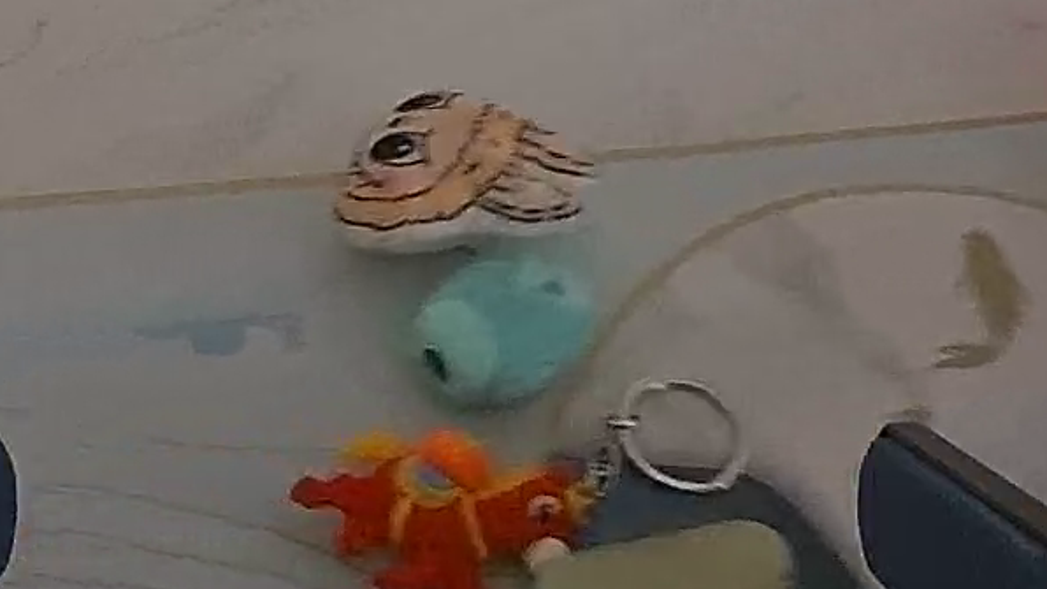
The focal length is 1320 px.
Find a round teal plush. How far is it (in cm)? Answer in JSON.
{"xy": [503, 327], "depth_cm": 26.9}
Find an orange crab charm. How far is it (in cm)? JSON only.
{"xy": [438, 509], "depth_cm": 24.1}
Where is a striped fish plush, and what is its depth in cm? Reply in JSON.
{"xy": [464, 171], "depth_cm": 28.6}
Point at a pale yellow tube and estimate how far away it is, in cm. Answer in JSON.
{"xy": [661, 588], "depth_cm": 23.0}
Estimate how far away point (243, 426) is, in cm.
26.5
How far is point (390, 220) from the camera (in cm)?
28.1
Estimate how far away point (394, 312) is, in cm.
29.3
